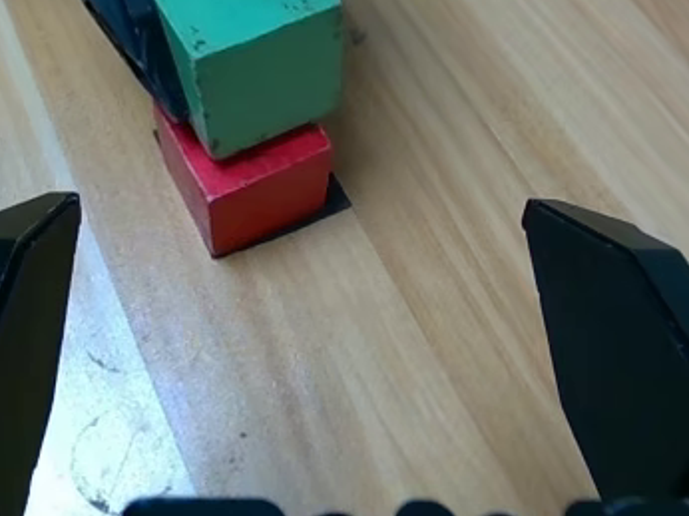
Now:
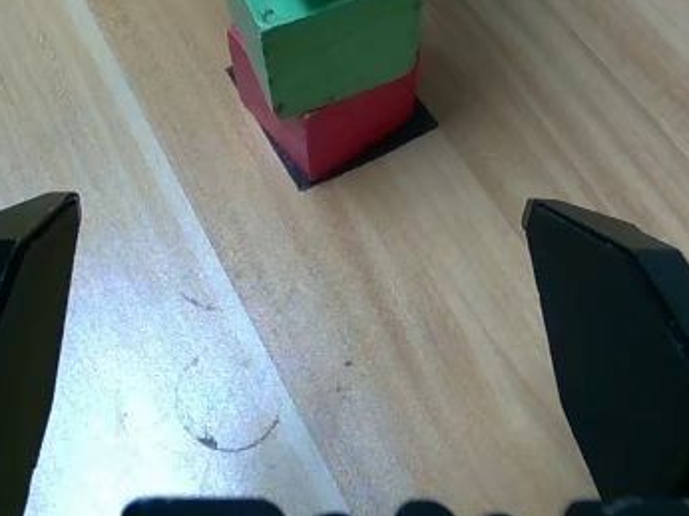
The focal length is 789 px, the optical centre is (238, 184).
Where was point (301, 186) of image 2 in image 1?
[214, 255]
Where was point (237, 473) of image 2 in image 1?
out of view
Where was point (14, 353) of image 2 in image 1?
on the gripper
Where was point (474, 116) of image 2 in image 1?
[386, 199]
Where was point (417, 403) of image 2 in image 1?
[305, 478]
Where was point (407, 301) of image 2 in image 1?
[305, 377]
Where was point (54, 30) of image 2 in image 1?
out of view
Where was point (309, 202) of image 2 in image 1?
[221, 271]
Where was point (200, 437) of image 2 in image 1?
[92, 499]
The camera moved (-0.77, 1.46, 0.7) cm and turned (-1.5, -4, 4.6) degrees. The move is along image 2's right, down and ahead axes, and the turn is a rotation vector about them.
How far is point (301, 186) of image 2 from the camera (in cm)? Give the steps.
In image 1: (214, 255)
Lens distortion: small
Corrected for the turn = (214, 255) rotated by (1.5, 4, -4.6) degrees = (274, 234)
Shift in y = 234 - 186 = 48 px
Pixels from centre = 234 - 184 = 50 px
Depth = (focal length * move down - pixels from centre * move ahead) / shift = (789 * 1.46 - 50 * 0.7) / 48 = (1151.94 - 35) / 48 = 1116.94 / 48 = 23.3 cm
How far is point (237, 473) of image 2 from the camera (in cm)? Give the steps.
In image 1: out of view, so can't triangulate
Depth by eye ~ 20.5 cm
